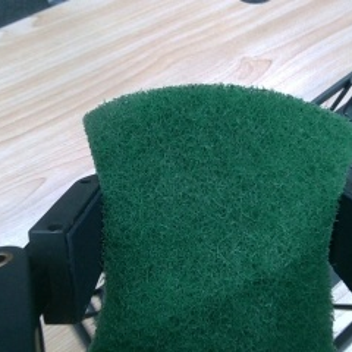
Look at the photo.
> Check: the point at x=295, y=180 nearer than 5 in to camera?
Yes
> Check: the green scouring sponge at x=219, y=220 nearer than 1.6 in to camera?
No
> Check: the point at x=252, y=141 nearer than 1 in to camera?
No
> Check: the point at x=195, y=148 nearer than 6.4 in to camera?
Yes
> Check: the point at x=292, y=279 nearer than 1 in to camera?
No
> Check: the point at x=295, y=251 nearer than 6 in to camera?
Yes
